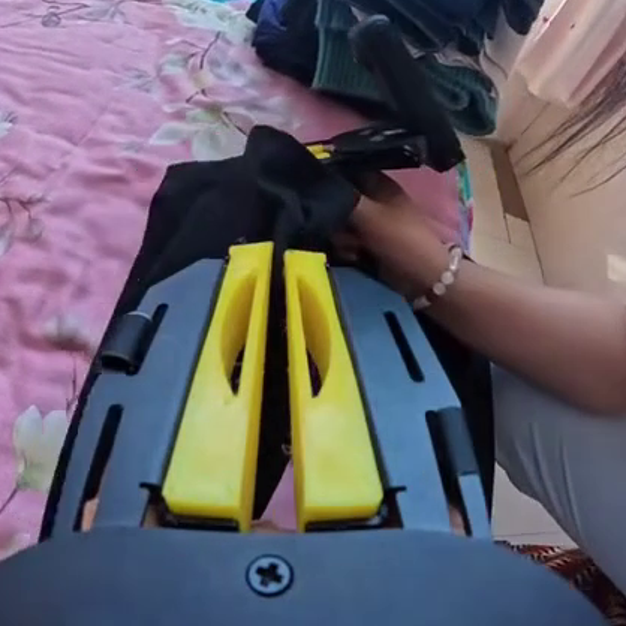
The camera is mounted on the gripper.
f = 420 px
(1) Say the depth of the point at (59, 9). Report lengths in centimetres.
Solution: 45cm
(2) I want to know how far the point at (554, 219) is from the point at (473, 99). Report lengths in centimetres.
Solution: 126cm
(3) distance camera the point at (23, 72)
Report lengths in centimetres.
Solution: 39cm
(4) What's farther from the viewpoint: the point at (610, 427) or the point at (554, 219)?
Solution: the point at (554, 219)
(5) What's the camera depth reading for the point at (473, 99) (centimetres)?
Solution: 46cm
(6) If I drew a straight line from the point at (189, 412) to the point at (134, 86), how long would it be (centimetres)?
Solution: 50cm
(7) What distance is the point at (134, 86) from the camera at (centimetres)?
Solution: 43cm
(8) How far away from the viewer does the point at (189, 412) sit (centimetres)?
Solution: 8cm
